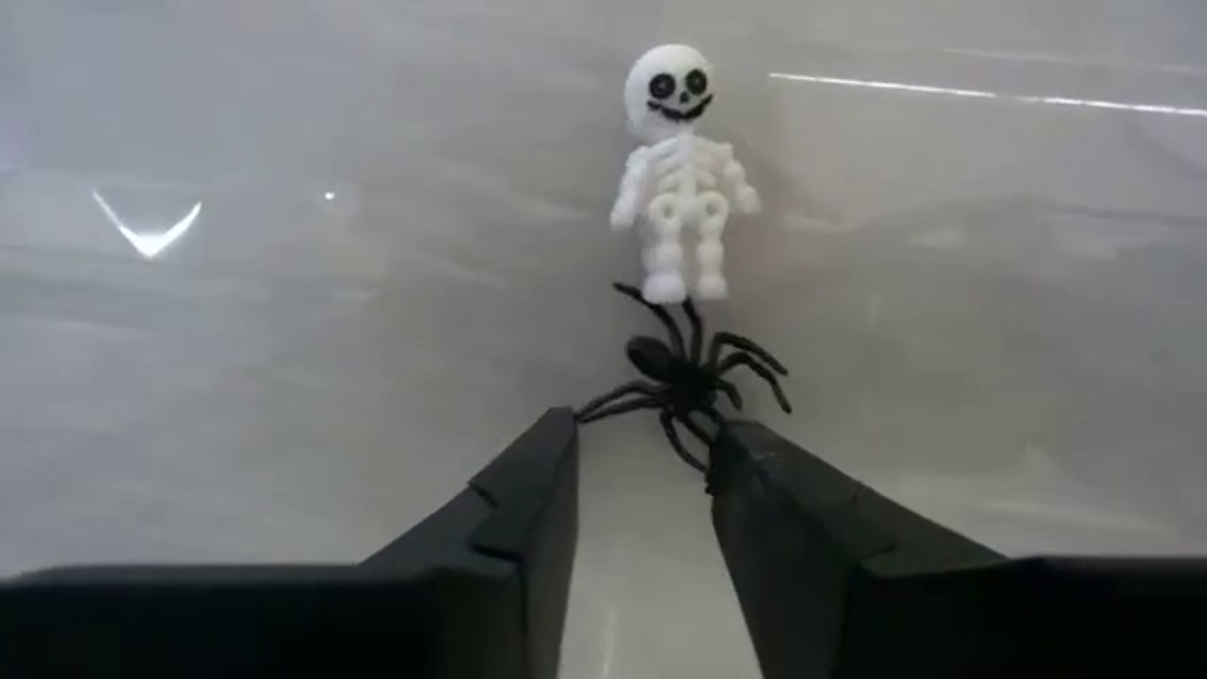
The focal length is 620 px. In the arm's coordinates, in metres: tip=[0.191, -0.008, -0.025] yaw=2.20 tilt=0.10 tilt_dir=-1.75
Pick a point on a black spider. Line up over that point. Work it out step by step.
Black spider: at (689, 380)
Going straight down, the gripper lands at: (660, 443)
Error right in the image ~ 0.004 m
Error up in the image ~ 0.017 m
Image right, in the arm's axes = (cos(yaw), sin(yaw)) = (cos(2.20), sin(2.20)) = (-0.589, 0.808)
Image up, in the arm's axes = (-sin(yaw), cos(yaw)) = (-0.808, -0.589)
Move = error right * image right + error up * image up = 0.004 * (-0.589, 0.808) + 0.017 * (-0.808, -0.589) = (-0.016, -0.007) m
Goal = tip + move = (0.191, -0.008) + (-0.016, -0.007) = (0.175, -0.015) m
Length of the move = sqrt((-0.016)**2 + (-0.007)**2) = 0.017 m
Lined up already (within 0.02 m)? 0.017 < 0.02, so yes
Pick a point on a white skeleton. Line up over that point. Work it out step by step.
White skeleton: at (681, 174)
Going straight down, the gripper lands at: (660, 443)
Error right in the image ~ 0.002 m
Error up in the image ~ 0.047 m
Image right, in the arm's axes = (cos(yaw), sin(yaw)) = (cos(2.20), sin(2.20)) = (-0.589, 0.808)
Image up, in the arm's axes = (-sin(yaw), cos(yaw)) = (-0.808, -0.589)
Move = error right * image right + error up * image up = 0.002 * (-0.589, 0.808) + 0.047 * (-0.808, -0.589) = (-0.039, -0.026) m
Goal = tip + move = (0.191, -0.008) + (-0.039, -0.026) = (0.152, -0.034) m
Length of the move = sqrt((-0.039)**2 + (-0.026)**2) = 0.047 m
Lined up already (within 0.02 m)? 0.047 >= 0.02, so no
